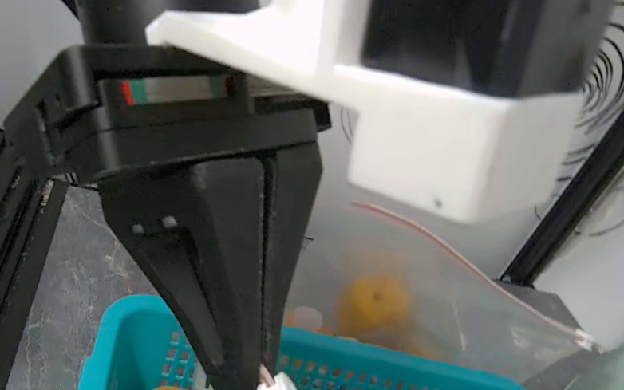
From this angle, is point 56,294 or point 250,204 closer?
point 250,204

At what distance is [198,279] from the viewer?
0.171m

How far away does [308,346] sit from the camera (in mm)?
396

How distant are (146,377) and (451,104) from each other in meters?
0.347

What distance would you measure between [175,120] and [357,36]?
52 mm

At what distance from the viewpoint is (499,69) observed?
3.30 inches

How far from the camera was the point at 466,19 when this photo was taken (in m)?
0.086

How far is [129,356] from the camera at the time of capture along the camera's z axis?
35.1cm

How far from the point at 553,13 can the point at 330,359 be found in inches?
13.73

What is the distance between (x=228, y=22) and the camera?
125 millimetres

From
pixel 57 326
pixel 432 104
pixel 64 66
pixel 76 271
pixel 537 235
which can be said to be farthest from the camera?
pixel 537 235

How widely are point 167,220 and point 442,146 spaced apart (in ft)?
0.302

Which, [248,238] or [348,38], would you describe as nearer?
[348,38]

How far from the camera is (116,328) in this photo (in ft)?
1.098

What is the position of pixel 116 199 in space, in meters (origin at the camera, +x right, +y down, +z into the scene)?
(-0.065, 0.001, 0.168)

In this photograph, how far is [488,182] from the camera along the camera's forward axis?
0.289 feet

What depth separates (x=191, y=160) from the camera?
13.5 cm

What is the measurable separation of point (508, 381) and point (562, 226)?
0.441 meters

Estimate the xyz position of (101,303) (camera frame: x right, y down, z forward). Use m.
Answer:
(-0.203, 0.097, 0.481)

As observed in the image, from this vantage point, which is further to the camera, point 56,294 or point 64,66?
point 56,294

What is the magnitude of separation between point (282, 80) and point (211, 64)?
0.036m

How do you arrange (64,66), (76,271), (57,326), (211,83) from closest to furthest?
(64,66), (211,83), (57,326), (76,271)

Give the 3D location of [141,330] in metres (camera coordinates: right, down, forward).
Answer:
(-0.122, 0.090, 0.360)
